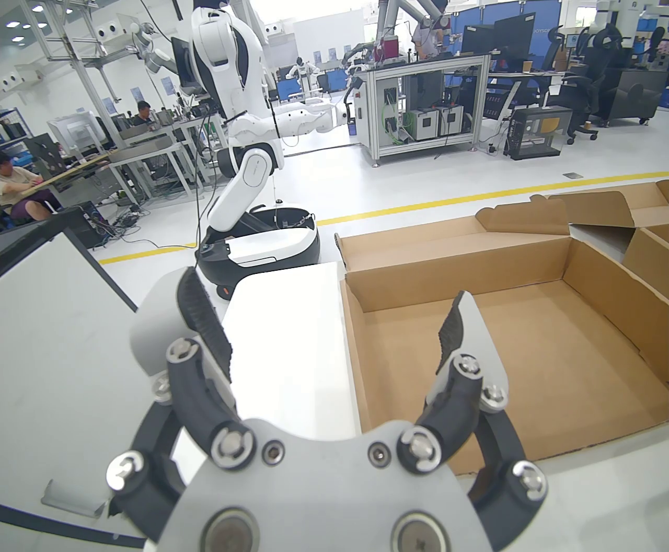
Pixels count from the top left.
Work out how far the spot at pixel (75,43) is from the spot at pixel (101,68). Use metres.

0.42 metres

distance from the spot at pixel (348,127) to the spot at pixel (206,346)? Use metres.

4.60 metres

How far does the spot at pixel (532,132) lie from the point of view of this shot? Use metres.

2.34 metres

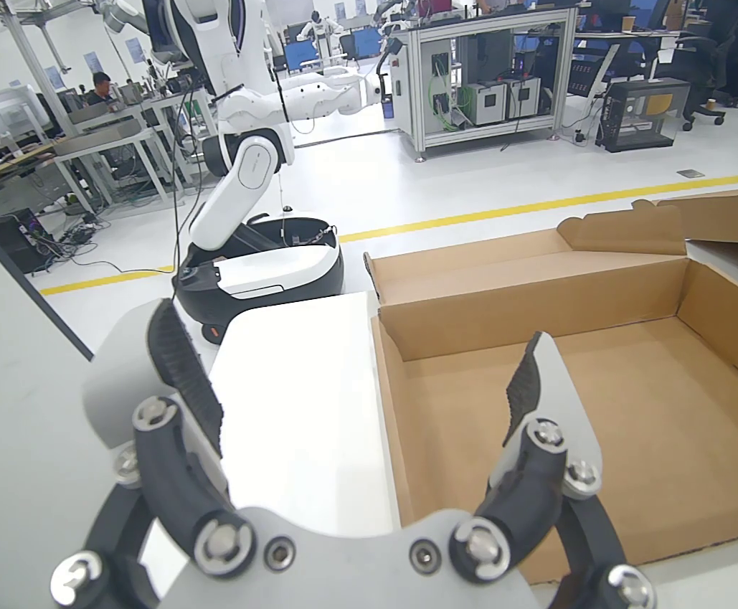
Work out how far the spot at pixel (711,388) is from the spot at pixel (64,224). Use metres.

4.40 metres

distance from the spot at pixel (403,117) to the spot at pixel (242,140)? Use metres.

2.28 metres

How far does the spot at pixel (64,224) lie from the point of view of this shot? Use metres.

3.11 metres

